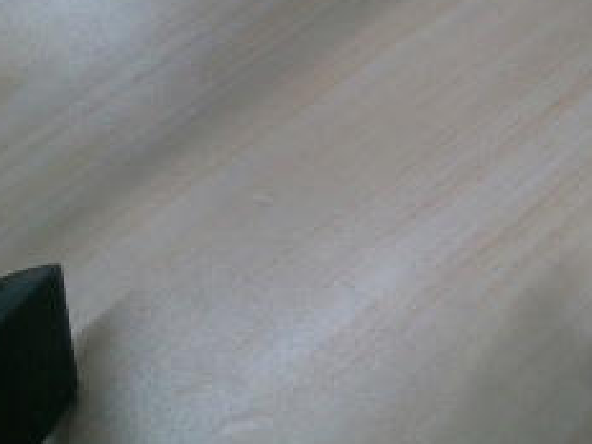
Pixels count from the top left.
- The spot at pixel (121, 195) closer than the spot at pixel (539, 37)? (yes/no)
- yes
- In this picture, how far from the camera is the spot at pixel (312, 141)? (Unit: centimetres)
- 15.4 cm
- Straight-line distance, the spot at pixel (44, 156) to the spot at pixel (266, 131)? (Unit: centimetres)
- 6.1 cm
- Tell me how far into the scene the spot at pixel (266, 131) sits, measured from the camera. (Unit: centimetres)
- 15.6 cm
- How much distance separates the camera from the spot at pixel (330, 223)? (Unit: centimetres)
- 14.2 cm
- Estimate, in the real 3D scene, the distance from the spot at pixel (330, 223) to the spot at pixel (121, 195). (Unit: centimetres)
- 5.5 cm
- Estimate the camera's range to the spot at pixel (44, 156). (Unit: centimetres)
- 15.1 cm
